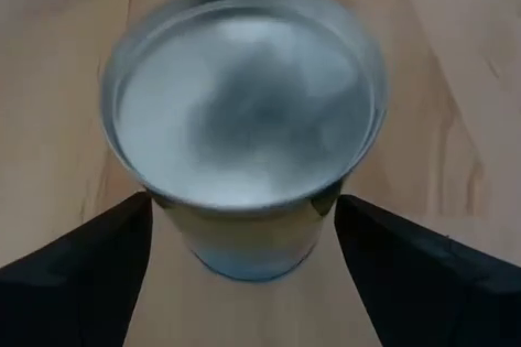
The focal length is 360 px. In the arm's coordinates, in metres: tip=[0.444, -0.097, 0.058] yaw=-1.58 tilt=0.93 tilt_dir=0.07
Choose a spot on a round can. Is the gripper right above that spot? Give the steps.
Round can: pixel (245, 88)
Where the gripper would land: (252, 214)
Gap right in the picture ≈ 0.000 m
Gap up in the picture ≈ 0.018 m
Picture right, in the arm's axes = (cos(yaw), sin(yaw)) = (cos(-1.58), sin(-1.58)) = (-0.009, -1.000)
Picture up, in the arm's axes = (-sin(yaw), cos(yaw)) = (1.000, -0.009)
Move = gap right · picture right + gap up · picture up = 0.000 · (-0.009, -1.000) + 0.018 · (1.000, -0.009) = (0.018, 0.000) m
Goal = tip + move = (0.444, -0.097) + (0.018, 0.000) = (0.462, -0.097) m
Distance to move = √(0.018² + 0.000²) = 0.018 m
Lined up (within 0.02 m)? 0.018 < 0.02, so yes
